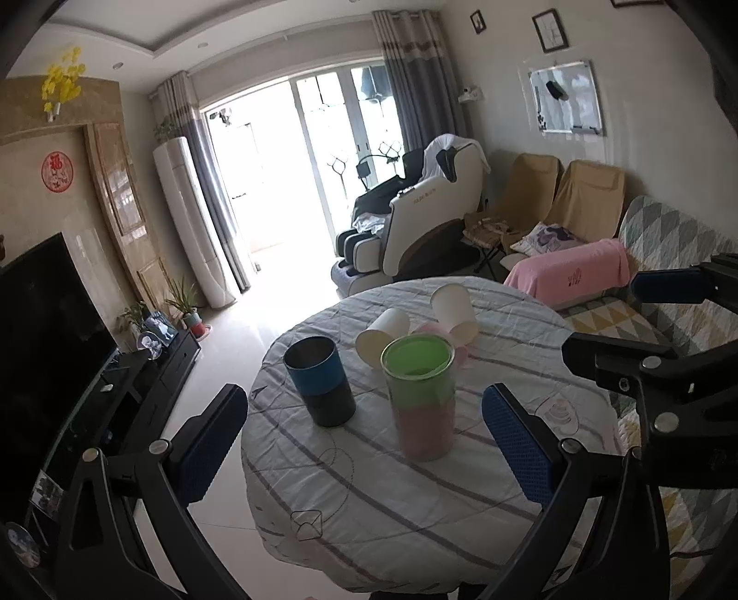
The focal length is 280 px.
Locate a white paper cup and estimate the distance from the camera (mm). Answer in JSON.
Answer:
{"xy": [384, 333], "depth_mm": 394}

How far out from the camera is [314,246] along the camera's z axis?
3193mm

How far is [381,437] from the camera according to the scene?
1.046 ft

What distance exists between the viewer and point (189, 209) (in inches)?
83.06

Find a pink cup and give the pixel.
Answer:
(445,339)

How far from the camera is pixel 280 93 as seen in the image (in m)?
2.403

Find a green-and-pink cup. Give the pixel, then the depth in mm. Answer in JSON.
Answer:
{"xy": [421, 398], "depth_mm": 233}

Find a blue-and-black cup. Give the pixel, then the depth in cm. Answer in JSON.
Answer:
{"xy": [318, 380], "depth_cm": 30.7}

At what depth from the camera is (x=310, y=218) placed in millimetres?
3066

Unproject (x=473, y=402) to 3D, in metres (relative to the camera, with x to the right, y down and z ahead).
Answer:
(0.141, 0.125, 0.328)

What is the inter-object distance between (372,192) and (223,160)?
1929mm

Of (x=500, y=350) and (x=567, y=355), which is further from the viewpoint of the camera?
(x=500, y=350)

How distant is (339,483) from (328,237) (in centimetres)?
292.0

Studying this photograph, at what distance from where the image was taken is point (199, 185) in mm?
2230

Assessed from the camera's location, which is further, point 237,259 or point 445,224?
point 237,259

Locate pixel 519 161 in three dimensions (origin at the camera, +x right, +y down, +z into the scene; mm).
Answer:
(1166, -1058, 1683)

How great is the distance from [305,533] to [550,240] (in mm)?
1435

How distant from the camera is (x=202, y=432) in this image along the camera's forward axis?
7.4 cm

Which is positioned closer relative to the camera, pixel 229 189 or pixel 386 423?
pixel 386 423

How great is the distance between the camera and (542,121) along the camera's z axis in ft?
4.180

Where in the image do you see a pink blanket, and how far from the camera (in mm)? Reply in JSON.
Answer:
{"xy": [572, 273], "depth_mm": 826}

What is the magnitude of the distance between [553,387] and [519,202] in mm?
1871

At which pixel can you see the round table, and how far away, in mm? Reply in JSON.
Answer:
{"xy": [415, 508], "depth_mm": 227}
